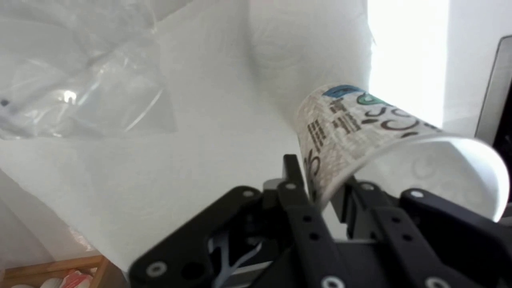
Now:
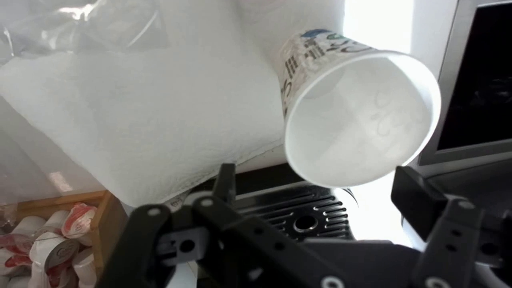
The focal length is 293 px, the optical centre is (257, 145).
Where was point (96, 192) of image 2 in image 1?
[92, 258]
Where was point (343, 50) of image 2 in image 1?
[384, 125]
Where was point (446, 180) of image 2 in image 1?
hidden
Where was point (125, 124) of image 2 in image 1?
[126, 186]
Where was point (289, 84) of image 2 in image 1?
[316, 158]
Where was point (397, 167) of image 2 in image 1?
moved
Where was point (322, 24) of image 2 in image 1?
[347, 79]
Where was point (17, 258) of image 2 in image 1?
out of view
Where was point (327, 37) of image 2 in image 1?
[357, 100]
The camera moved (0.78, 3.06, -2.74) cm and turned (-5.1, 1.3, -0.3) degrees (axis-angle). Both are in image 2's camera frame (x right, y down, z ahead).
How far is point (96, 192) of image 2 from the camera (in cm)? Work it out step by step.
In image 1: (92, 258)
Lens distortion: small
With the camera's turn undone = (92, 258) rotated by (5.1, -1.3, 0.3) degrees = (88, 229)
Parallax in y = 229 − 192 = 37 px
Pixels from centre = 229 − 145 = 84 px
Depth = (focal length × move down − pixels from centre × move ahead) / parallax = (293 × 3.06 − 84 × (-2.74)) / 37 = (896.58 − (-230.16)) / 37 = 1126.74 / 37 = 30.5 cm
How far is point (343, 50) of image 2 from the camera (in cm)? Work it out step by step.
In image 1: (384, 125)
Lens distortion: small
With the camera's turn undone = (384, 125) rotated by (5.1, -1.3, 0.3) degrees = (378, 100)
Parallax in y = 100 − 50 = 50 px
Pixels from centre = 100 − 145 = -45 px
Depth = (focal length × move down − pixels from centre × move ahead) / parallax = (293 × 3.06 − (-45) × (-2.74)) / 50 = (896.58 − 123.3) / 50 = 773.28 / 50 = 15.5 cm
